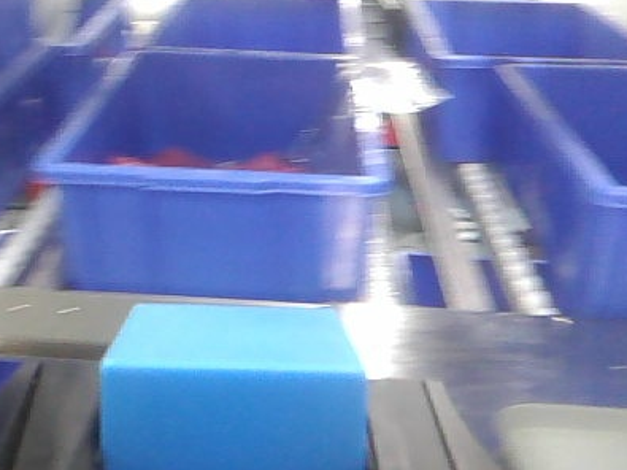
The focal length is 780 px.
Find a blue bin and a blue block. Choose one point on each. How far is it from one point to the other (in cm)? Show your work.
Blue bin: pixel (145, 229), depth ≈ 79.9 cm
Blue block: pixel (234, 405), depth ≈ 9.8 cm
Offset across the image ≈ 8.4 cm
Depth offset = 79.9 − 9.8 = 70.1 cm
Distance = √(offset across the image² + depth offset²) = √(8.4² + 70.1²) = 70.6 cm
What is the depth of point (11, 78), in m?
1.059
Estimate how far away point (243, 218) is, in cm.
78.0
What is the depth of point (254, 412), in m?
0.098
